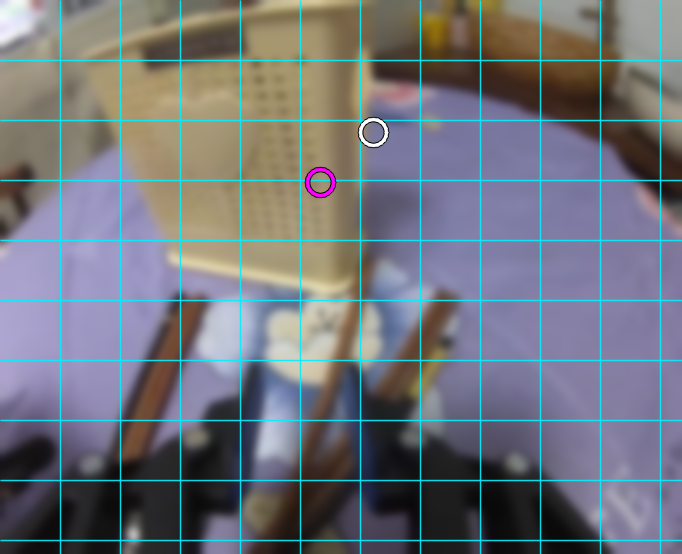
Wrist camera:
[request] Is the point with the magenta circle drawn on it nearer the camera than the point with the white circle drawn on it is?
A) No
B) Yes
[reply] B
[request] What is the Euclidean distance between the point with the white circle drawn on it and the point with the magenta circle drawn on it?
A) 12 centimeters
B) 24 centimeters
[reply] B
